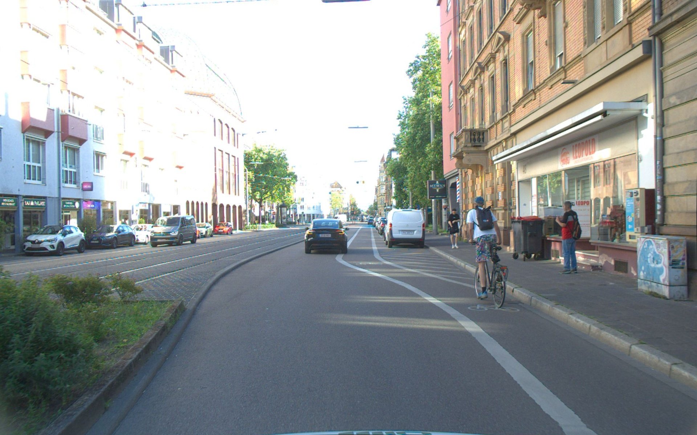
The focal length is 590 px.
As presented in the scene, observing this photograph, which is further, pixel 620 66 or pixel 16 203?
pixel 16 203

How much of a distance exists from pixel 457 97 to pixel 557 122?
18044 mm

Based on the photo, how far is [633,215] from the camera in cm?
1181

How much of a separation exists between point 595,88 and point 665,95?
3283 mm

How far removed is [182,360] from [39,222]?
38747mm

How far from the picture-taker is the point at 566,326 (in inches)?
347

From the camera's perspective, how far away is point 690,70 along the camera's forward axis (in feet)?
33.7

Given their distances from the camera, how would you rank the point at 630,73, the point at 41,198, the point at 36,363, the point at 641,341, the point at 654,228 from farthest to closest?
the point at 41,198, the point at 630,73, the point at 654,228, the point at 641,341, the point at 36,363

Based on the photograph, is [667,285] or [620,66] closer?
[667,285]

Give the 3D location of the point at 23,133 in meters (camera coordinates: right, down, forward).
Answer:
(-18.42, -4.29, 32.63)

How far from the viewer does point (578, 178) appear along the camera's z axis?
1795 centimetres

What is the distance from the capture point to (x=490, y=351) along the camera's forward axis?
6.88 m

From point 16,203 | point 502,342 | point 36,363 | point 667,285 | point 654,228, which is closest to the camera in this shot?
point 36,363

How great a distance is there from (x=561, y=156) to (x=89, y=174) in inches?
1327

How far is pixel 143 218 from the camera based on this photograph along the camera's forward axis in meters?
57.8

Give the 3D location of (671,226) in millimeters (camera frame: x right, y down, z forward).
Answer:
(5889, 215, 10882)

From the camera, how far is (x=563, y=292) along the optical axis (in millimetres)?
11289

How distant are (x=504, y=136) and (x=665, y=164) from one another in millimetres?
12192

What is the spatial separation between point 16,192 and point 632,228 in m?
31.3

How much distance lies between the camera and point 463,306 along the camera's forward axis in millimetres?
10734

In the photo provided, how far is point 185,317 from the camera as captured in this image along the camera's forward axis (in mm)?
8867

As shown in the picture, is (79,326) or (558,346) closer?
(79,326)

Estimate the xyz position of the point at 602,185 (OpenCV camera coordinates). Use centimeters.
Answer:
(702, -76, 1655)
